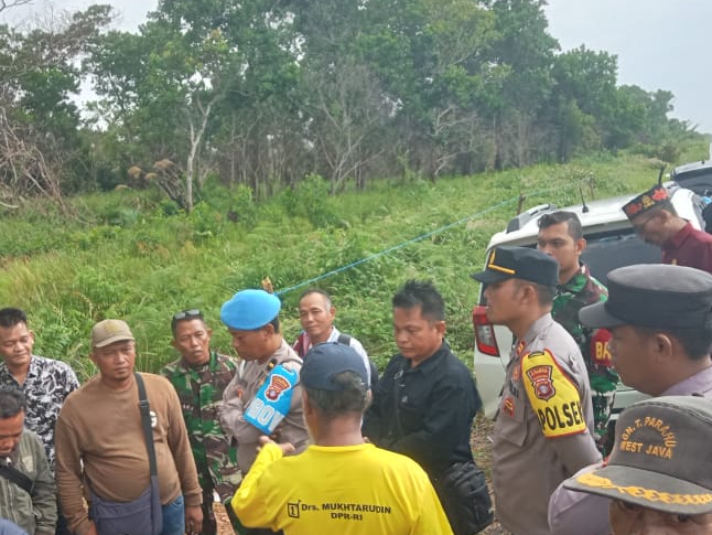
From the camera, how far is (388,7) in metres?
35.9

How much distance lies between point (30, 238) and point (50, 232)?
658 millimetres

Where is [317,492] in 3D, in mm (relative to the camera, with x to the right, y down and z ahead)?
(-113, 659, 2071)

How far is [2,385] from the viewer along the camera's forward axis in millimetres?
3545

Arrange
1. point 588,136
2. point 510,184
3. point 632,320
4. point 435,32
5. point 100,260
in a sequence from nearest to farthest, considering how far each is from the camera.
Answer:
1. point 632,320
2. point 100,260
3. point 510,184
4. point 435,32
5. point 588,136

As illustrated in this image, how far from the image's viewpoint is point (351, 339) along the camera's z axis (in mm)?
3677

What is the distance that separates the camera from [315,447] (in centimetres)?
213

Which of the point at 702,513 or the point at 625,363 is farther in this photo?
the point at 625,363

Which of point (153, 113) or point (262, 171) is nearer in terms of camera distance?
point (153, 113)

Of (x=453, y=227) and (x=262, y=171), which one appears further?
(x=262, y=171)

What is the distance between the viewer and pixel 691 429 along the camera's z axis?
1360 mm

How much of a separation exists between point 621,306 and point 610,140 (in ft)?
182

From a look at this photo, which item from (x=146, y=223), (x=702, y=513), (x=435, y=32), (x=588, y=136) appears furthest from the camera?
(x=588, y=136)

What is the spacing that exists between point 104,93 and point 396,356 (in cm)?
2745

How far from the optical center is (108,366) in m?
3.25

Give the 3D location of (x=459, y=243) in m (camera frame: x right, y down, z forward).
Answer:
(1.81, -0.42, 13.02)

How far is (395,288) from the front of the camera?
9.41m

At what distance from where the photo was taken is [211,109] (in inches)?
1011

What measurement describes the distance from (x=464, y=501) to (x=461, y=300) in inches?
229

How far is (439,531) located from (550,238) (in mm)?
2186

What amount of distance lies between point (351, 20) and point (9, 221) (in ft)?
66.8

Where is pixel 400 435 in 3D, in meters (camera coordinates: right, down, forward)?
(0.20, 0.76, 3.25)

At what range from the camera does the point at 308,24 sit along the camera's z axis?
34.2m
